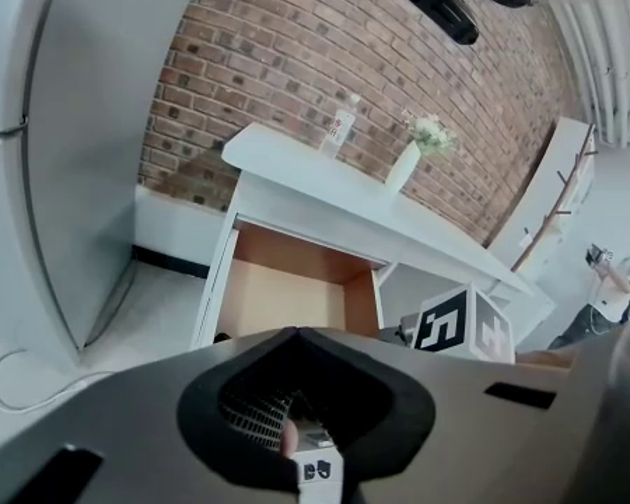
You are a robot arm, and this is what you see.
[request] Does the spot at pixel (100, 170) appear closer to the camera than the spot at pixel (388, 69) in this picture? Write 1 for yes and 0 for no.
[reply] 1
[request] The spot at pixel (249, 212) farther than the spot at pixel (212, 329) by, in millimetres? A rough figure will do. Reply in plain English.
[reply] Around 43 mm, I think.
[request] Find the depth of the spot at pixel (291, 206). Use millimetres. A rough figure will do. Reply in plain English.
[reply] Somewhere near 272 mm.
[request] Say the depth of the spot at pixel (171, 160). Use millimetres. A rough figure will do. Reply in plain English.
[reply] Around 620 mm.
